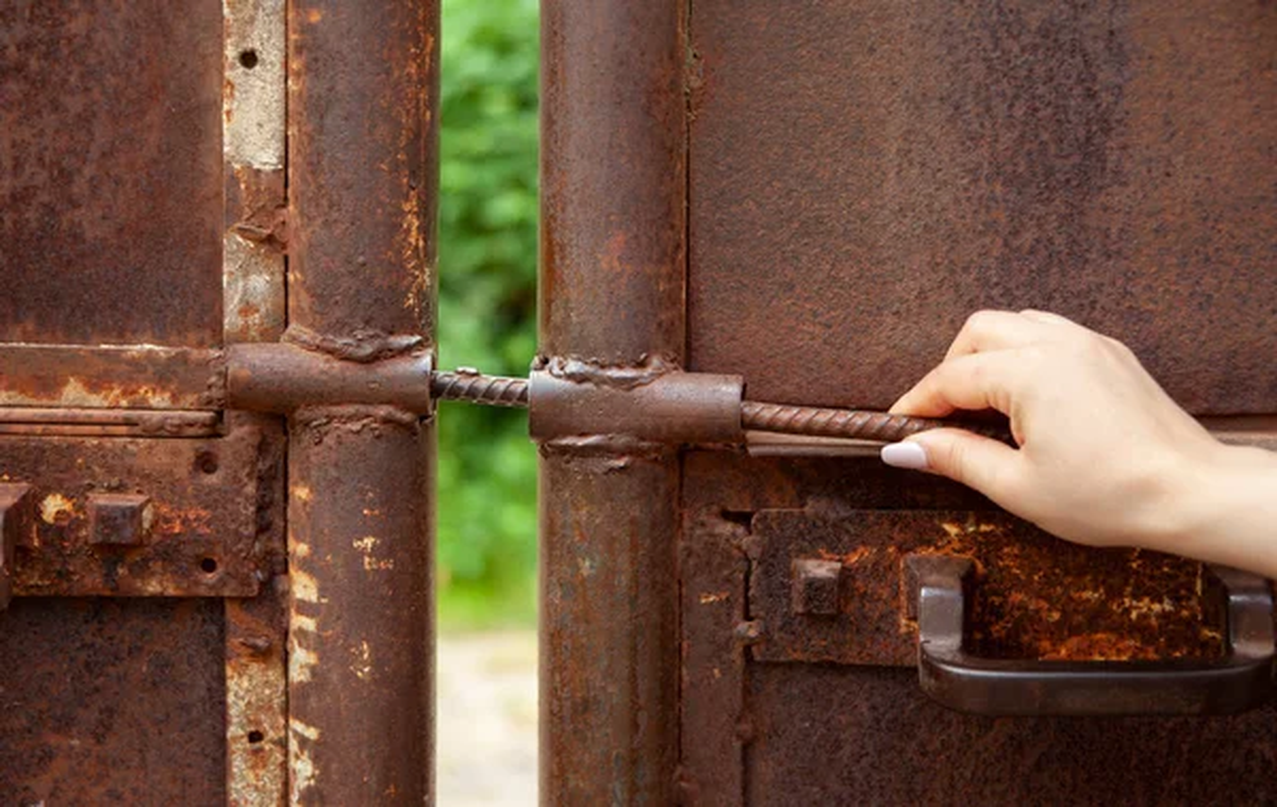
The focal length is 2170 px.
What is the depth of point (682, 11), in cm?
98.8
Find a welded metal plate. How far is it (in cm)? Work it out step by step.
Location: (1005, 593)
Endpoints: (750, 575), (1209, 610)
Apparent size = sqrt((1209 - 750)^2 + (610 - 575)^2) = 460 px
Physical size: about 20.9 cm
Depth = focal length * physical size / apparent size = 2170 * 20.9 / 460 = 98.6 cm
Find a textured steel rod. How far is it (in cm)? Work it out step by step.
Location: (750, 414)
Endpoints: (430, 384), (1009, 435)
Apparent size = sqrt((1009 - 430)^2 + (435 - 384)^2) = 581 px
Physical size: about 25.6 cm
Depth = focal length * physical size / apparent size = 2170 * 25.6 / 581 = 95.6 cm
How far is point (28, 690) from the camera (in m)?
1.024
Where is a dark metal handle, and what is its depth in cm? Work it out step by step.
Location: (1090, 680)
Endpoints: (920, 654), (1269, 671)
Apparent size = sqrt((1269 - 920)^2 + (671 - 654)^2) = 349 px
Physical size: about 14.6 cm
Depth = focal length * physical size / apparent size = 2170 * 14.6 / 349 = 90.8 cm
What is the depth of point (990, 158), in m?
0.980
